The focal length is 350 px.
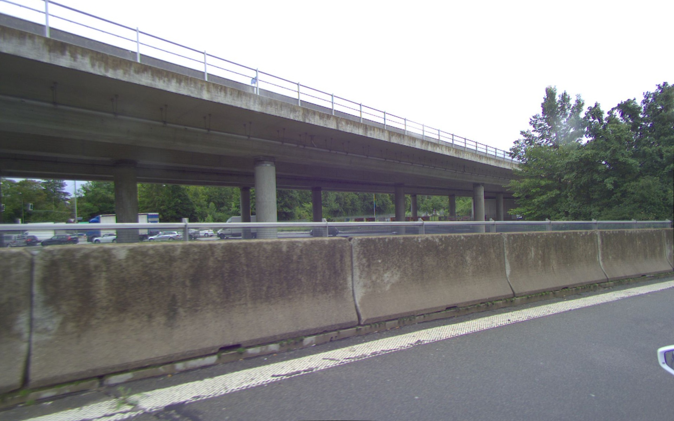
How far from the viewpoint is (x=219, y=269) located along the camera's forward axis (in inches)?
135

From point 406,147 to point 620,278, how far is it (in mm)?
18593

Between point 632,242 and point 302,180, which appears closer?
point 632,242

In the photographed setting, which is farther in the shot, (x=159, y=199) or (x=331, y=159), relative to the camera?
(x=159, y=199)

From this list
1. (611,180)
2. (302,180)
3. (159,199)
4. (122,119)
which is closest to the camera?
(122,119)

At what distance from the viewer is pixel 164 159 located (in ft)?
73.0

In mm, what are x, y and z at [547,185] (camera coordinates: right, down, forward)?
(11693, -1490, 19476)

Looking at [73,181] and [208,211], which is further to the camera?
[208,211]

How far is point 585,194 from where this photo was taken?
17923 millimetres

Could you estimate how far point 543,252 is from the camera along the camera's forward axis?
6364 mm

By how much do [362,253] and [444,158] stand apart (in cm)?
2804

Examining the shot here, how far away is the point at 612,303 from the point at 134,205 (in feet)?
76.1

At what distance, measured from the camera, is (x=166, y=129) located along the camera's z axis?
15.2 metres

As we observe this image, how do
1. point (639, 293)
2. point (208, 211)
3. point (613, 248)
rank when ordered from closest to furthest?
point (639, 293)
point (613, 248)
point (208, 211)

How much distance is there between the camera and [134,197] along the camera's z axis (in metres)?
21.3

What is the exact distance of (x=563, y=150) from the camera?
1826 cm

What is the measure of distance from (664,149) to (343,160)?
16354 mm

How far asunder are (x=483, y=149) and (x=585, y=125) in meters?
15.3

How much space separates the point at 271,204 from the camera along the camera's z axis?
1960cm

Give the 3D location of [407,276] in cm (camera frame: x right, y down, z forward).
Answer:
(92, 83, 468)

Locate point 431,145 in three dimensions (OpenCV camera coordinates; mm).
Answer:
(6744, -4800, 25399)

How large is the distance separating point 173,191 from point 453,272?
72.8 meters

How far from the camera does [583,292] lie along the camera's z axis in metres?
6.55
